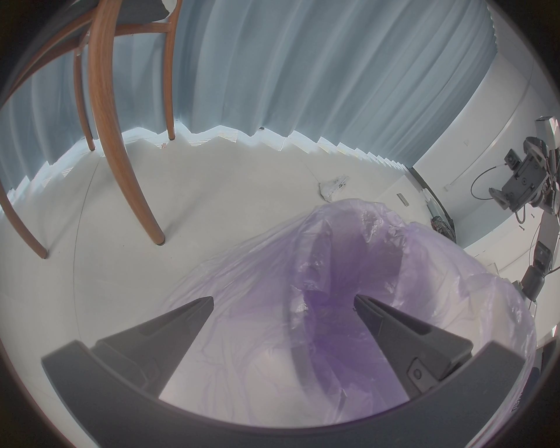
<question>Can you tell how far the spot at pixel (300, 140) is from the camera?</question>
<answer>Estimated at 29.6 in.</answer>
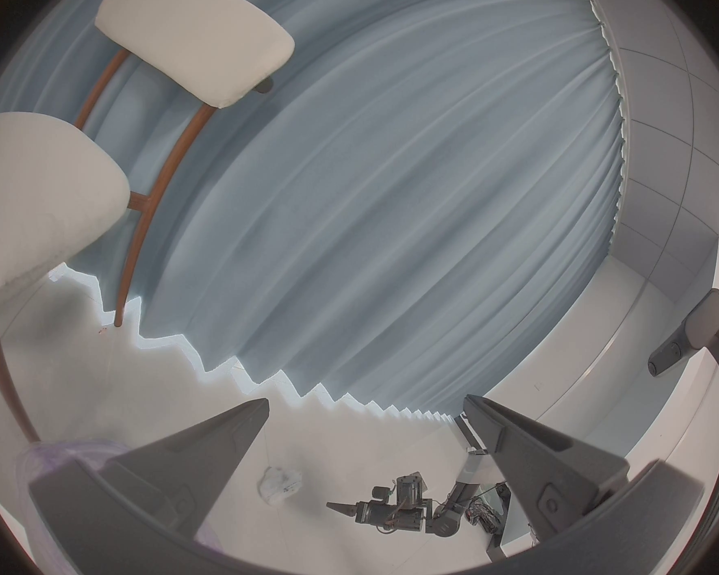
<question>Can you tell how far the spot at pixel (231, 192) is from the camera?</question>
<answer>Estimated at 14.3 in.</answer>
